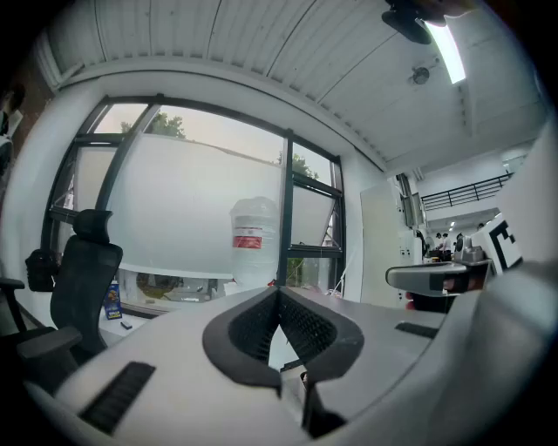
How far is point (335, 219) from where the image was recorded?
1.73 meters

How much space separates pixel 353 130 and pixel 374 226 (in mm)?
1469

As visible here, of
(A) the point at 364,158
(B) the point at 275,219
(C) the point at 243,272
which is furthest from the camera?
(A) the point at 364,158

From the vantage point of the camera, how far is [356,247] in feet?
4.71

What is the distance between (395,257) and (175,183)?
2179mm

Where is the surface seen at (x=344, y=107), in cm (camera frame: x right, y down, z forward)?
(87.9, -152.0, 129.1)

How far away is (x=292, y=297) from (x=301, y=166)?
5.619ft

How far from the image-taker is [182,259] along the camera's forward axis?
92.2cm

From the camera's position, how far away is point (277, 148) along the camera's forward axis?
1.47 metres

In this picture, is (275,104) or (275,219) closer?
(275,219)

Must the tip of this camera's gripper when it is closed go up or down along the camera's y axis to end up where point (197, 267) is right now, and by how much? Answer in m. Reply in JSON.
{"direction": "down", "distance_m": 0.324}

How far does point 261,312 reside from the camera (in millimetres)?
79

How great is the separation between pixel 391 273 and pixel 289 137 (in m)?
1.76

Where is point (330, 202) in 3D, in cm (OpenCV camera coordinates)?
(73.4, -28.1, 174.4)

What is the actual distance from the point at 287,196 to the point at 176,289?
134.0 cm

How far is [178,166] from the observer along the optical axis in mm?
979

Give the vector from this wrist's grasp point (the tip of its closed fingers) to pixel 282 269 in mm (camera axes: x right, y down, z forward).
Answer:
(30, 390, 1087)

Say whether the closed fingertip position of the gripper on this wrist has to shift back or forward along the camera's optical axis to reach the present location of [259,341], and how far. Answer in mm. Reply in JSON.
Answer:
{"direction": "back", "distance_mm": 37}

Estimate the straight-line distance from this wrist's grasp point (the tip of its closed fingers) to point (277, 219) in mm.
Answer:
589

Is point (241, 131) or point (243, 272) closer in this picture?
point (243, 272)

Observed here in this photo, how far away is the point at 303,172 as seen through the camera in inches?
62.84

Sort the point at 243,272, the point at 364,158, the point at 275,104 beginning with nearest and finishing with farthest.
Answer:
1. the point at 243,272
2. the point at 275,104
3. the point at 364,158

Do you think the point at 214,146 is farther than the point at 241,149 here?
No

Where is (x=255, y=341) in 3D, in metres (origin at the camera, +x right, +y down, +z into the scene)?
(-0.015, 0.078, 0.069)

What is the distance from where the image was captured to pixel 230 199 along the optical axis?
115.8cm

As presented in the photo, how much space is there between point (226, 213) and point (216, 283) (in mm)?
621

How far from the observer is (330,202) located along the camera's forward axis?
1739mm
